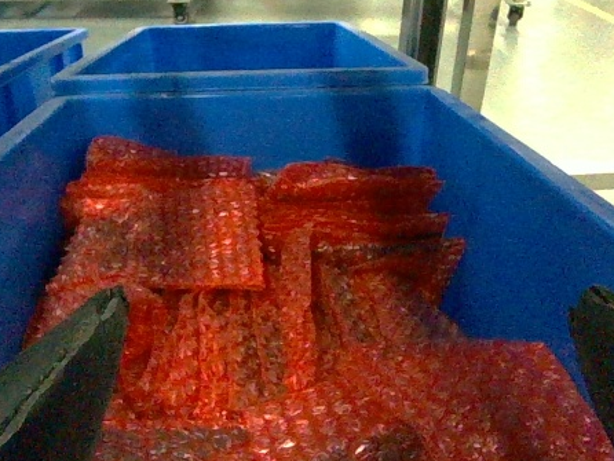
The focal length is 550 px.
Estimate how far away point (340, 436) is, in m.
0.236
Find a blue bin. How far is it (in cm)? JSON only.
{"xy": [309, 55], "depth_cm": 96.6}
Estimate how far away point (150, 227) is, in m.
0.399
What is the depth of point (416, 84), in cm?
52.9
